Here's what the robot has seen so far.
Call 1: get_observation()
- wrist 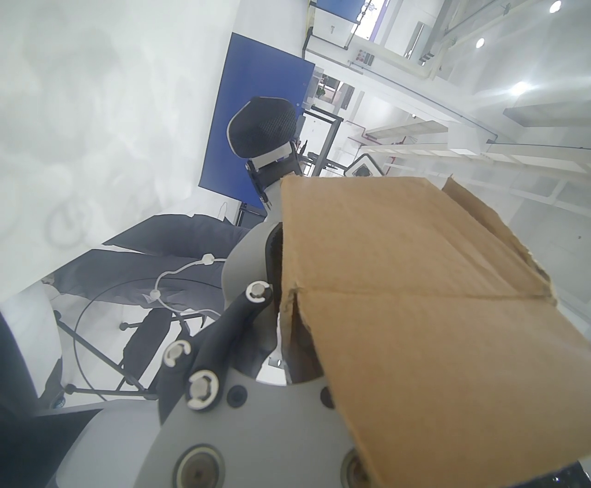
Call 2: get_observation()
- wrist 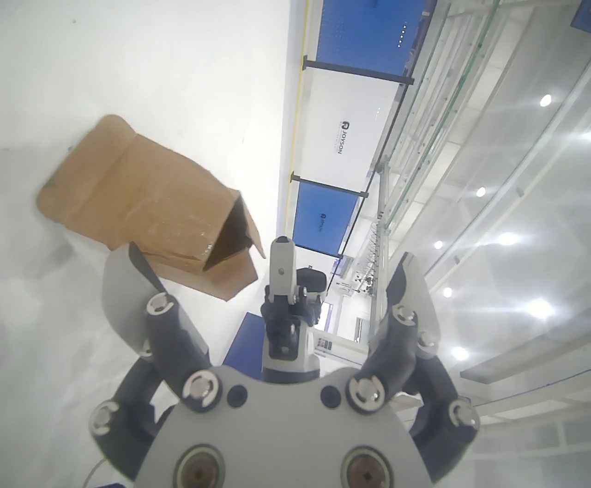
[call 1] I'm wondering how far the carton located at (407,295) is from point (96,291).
1029 mm
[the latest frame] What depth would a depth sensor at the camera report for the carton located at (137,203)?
140 mm
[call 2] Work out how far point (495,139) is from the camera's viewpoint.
3800 mm
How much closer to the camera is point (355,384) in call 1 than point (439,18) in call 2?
3098 mm
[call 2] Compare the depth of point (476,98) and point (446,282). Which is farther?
point (446,282)
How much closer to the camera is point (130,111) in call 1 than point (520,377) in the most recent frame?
3722 mm
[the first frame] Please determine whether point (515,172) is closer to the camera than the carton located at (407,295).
no
